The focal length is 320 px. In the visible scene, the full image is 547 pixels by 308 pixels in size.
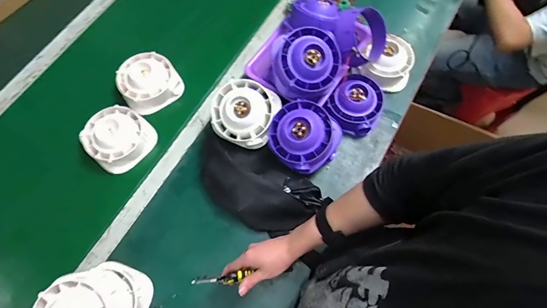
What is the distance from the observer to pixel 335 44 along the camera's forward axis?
661 millimetres

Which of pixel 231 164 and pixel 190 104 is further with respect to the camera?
pixel 190 104

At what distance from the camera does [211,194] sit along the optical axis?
0.699 m

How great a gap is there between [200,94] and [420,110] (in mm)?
807

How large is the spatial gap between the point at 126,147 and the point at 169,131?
440mm

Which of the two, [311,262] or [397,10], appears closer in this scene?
[311,262]

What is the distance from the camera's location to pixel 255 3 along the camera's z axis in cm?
94.9

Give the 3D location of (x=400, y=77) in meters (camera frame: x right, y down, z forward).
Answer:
(0.291, -0.175, 0.746)

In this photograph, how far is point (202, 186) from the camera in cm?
70.4

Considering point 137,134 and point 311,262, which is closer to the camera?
point 311,262

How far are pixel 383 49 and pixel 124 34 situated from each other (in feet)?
2.722

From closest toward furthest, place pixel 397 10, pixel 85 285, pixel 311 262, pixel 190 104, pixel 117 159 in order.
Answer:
1. pixel 85 285
2. pixel 311 262
3. pixel 117 159
4. pixel 397 10
5. pixel 190 104

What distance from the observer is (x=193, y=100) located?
1173 mm

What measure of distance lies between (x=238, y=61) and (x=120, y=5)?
0.538 meters

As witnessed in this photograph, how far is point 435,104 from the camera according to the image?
4.433 feet

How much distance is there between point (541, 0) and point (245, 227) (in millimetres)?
1083

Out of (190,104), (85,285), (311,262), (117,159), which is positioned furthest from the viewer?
(190,104)

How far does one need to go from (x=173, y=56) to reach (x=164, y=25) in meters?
0.103

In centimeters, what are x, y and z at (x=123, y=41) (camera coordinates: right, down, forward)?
(-50.0, -37.5, 108.2)

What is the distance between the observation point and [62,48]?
82.8 cm

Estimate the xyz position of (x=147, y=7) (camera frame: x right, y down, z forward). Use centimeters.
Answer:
(-41.3, -47.8, 106.3)

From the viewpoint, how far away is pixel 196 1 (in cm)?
103.3

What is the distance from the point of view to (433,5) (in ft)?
2.890
